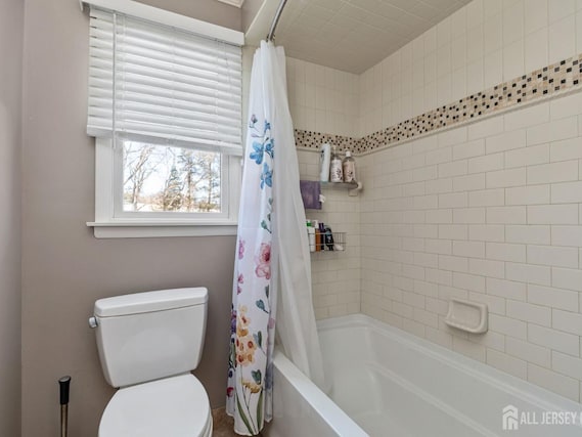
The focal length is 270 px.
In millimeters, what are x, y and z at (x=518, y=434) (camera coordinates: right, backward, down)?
(928, -1140, 884)

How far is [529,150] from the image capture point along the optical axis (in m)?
1.20

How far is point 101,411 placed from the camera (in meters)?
1.32

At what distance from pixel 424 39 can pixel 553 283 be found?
1.45 metres

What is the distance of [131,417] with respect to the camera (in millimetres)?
988

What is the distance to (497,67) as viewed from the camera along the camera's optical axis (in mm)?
1308

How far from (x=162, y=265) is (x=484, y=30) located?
79.1 inches

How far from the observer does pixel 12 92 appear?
1130 millimetres

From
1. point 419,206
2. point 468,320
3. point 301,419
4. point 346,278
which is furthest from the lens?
point 346,278

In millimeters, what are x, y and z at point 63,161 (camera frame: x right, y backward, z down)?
(-1070, -1247, -270)

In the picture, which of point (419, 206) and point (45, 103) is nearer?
point (45, 103)

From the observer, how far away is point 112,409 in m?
1.01

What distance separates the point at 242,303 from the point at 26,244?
101 cm

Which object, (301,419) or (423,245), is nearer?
(301,419)

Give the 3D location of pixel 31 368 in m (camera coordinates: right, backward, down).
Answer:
(-1.17, -1.19, 0.68)

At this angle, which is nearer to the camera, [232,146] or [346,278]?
[232,146]

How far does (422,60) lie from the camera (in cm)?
165

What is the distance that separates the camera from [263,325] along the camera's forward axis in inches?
52.8

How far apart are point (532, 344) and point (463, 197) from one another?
0.70 metres

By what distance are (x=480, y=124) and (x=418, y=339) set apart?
48.3 inches

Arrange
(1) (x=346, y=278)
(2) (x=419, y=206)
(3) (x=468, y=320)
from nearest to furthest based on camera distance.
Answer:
1. (3) (x=468, y=320)
2. (2) (x=419, y=206)
3. (1) (x=346, y=278)

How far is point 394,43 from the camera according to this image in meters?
1.75

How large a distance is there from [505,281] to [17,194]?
7.29 ft
